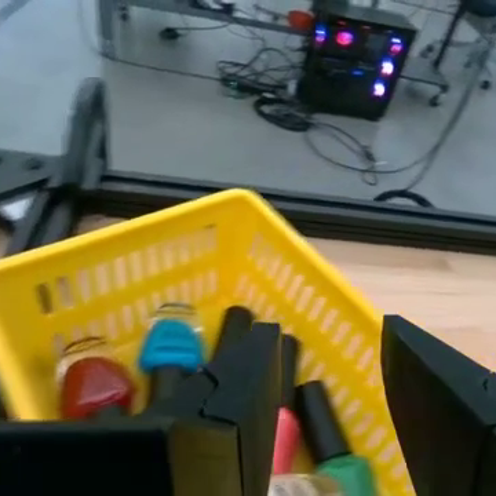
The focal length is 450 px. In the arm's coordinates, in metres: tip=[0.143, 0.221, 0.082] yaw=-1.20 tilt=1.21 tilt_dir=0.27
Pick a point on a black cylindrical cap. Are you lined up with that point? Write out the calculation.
Black cylindrical cap: pixel (320, 427)
Going straight down, the gripper lands at: (264, 460)
Offset right in the picture ≈ 0.020 m
Offset up in the picture ≈ 0.012 m
Picture right, in the arm's axes = (cos(yaw), sin(yaw)) = (cos(-1.20), sin(-1.20)) = (0.362, -0.932)
Picture up, in the arm's axes = (-sin(yaw), cos(yaw)) = (0.932, 0.362)
Move = offset right × picture right + offset up × picture up = 0.020 × (0.362, -0.932) + 0.012 × (0.932, 0.362) = (0.018, -0.014) m
Goal = tip + move = (0.143, 0.221) + (0.018, -0.014) = (0.161, 0.207) m
Distance to move = √(0.018² + (-0.014)²) = 0.023 m
Lined up (within 0.02 m)? 0.023 ≥ 0.02, so no
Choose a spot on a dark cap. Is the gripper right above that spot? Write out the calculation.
Dark cap: pixel (292, 349)
Going straight down, the gripper lands at: (264, 460)
Offset right in the picture ≈ 0.008 m
Offset up in the picture ≈ 0.042 m
Picture right, in the arm's axes = (cos(yaw), sin(yaw)) = (cos(-1.20), sin(-1.20)) = (0.362, -0.932)
Picture up, in the arm's axes = (-sin(yaw), cos(yaw)) = (0.932, 0.362)
Move = offset right × picture right + offset up × picture up = 0.008 × (0.362, -0.932) + 0.042 × (0.932, 0.362) = (0.042, 0.008) m
Goal = tip + move = (0.143, 0.221) + (0.042, 0.008) = (0.185, 0.229) m
Distance to move = √(0.042² + 0.008²) = 0.043 m
Lined up (within 0.02 m)? 0.043 ≥ 0.02, so no
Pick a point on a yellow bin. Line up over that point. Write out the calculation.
Yellow bin: pixel (212, 254)
Going straight down, the gripper lands at: (264, 460)
Offset right in the picture ≈ -0.032 m
Offset up in the picture ≈ 0.081 m
Picture right, in the arm's axes = (cos(yaw), sin(yaw)) = (cos(-1.20), sin(-1.20)) = (0.362, -0.932)
Picture up, in the arm's axes = (-sin(yaw), cos(yaw)) = (0.932, 0.362)
Move = offset right × picture right + offset up × picture up = -0.032 × (0.362, -0.932) + 0.081 × (0.932, 0.362) = (0.064, 0.059) m
Goal = tip + move = (0.143, 0.221) + (0.064, 0.059) = (0.207, 0.280) m
Distance to move = √(0.064² + 0.059²) = 0.087 m
Lined up before the move (within 0.02 m)? 0.087 ≥ 0.02, so no
